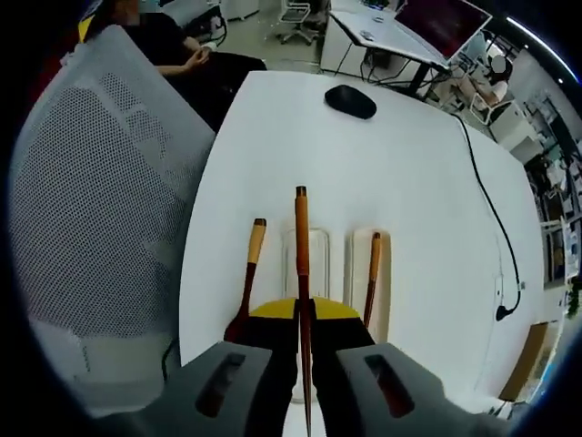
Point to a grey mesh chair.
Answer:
(100, 191)

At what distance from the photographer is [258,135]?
0.280 m

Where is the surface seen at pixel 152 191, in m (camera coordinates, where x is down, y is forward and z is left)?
(-0.028, 0.195, 0.194)

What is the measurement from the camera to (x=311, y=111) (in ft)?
1.008

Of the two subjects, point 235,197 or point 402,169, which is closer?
point 235,197

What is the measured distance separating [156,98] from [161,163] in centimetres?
9.0

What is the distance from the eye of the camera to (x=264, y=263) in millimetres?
218

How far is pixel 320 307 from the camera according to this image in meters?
0.094

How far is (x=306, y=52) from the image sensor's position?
5.691 ft

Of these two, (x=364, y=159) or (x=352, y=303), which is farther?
(x=364, y=159)

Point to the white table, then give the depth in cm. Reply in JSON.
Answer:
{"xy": [409, 164], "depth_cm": 28.7}

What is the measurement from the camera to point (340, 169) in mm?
270

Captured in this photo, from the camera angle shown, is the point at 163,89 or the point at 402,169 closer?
the point at 163,89

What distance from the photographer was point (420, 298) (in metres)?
0.214

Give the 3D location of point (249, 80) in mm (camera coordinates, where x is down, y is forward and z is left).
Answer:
(-285, 334, 110)

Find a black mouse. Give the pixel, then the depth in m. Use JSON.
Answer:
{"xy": [351, 101], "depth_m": 0.300}

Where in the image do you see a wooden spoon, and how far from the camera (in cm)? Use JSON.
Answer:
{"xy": [250, 275], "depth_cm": 20.9}

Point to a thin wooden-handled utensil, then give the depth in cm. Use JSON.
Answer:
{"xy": [300, 238], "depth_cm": 12.6}

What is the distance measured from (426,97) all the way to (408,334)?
2.206 metres

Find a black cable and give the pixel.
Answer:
(505, 234)

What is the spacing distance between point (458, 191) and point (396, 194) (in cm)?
16.6

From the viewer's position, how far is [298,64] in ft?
5.259

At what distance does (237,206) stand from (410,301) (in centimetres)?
26.7
